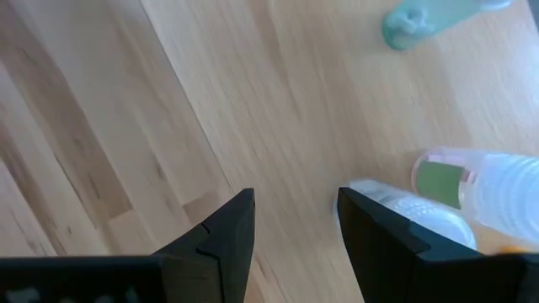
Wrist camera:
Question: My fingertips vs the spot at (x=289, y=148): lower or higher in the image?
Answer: In the image, the fingertips appear lower than the spot at (x=289, y=148).

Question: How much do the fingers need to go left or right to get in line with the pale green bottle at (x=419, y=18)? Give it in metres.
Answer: The lateral shift required before the jaws line up with the pale green bottle at (x=419, y=18) is 0.055 m to the right.

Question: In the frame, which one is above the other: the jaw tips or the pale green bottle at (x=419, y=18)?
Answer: In the frame, the pale green bottle at (x=419, y=18) is above the jaw tips.

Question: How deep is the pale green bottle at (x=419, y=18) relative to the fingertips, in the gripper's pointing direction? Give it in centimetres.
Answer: The axial distance from the jaws to the pale green bottle at (x=419, y=18) is 4.0 cm.

